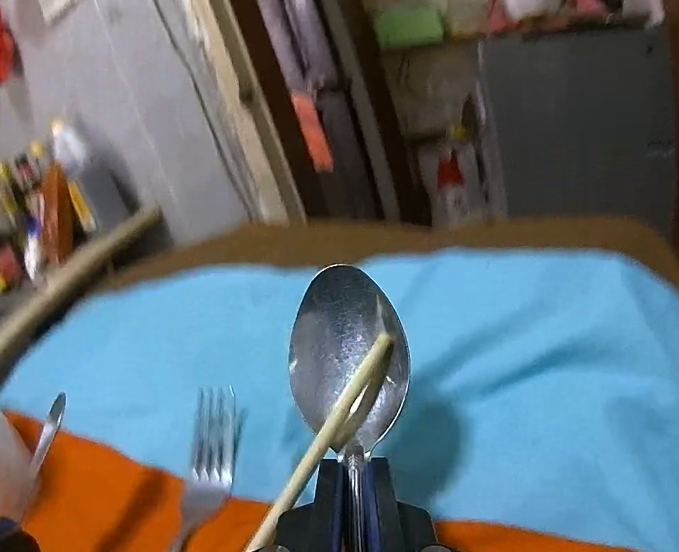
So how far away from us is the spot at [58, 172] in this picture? 673 millimetres
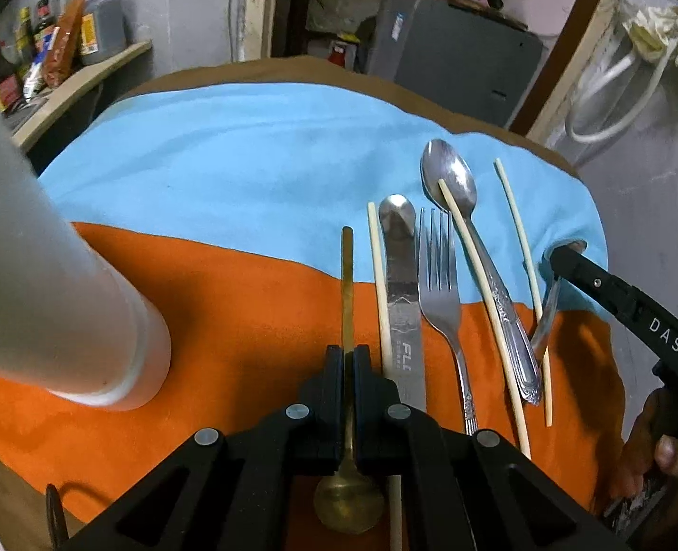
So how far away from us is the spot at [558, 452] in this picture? 107 millimetres
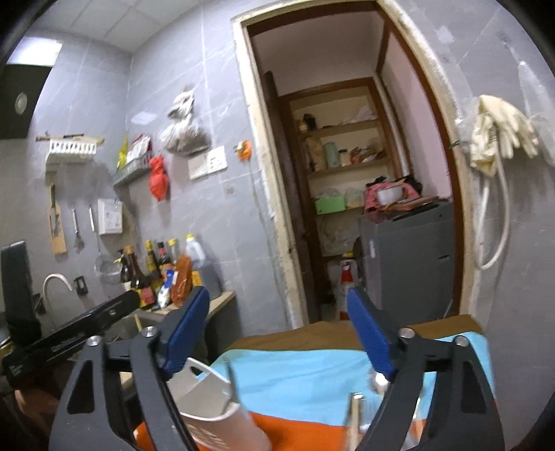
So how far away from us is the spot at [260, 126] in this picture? 695 millimetres
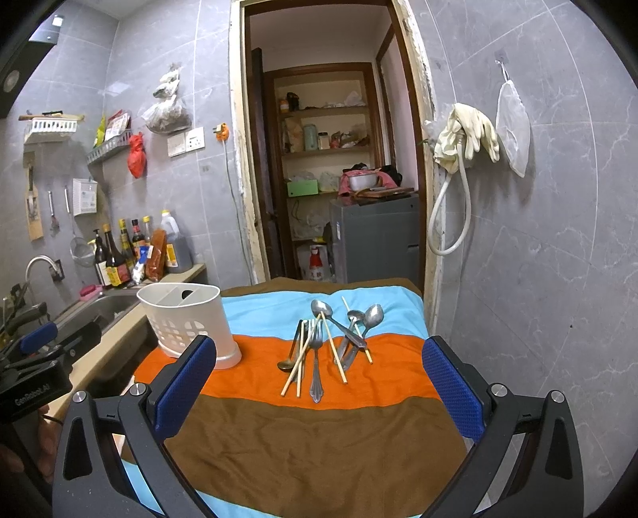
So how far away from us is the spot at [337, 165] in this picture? 2085 millimetres
